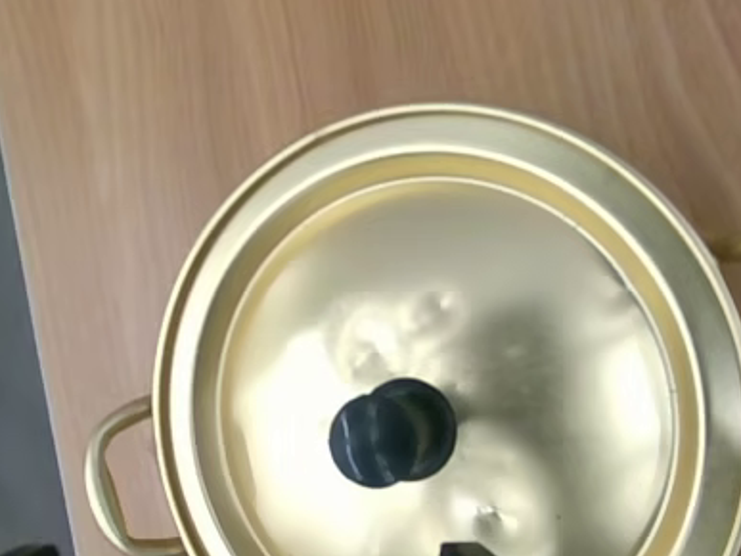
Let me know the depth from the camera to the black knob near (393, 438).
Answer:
17.8 centimeters
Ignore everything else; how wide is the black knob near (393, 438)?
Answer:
3.2 centimeters
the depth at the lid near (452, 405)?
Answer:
20.1 centimeters
